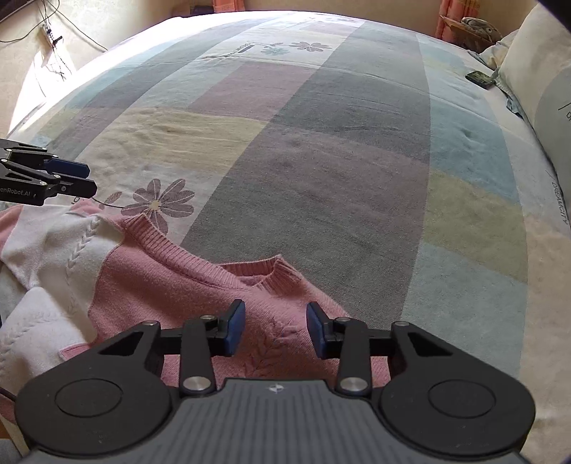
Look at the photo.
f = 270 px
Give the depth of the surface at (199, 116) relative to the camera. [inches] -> 16.0 inches.
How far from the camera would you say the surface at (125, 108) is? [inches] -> 18.2 inches.
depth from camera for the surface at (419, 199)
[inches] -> 11.3 inches.
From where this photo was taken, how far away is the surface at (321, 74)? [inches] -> 18.1 inches.
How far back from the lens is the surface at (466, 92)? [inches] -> 17.6 inches.
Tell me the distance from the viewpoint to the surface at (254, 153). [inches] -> 13.4 inches.
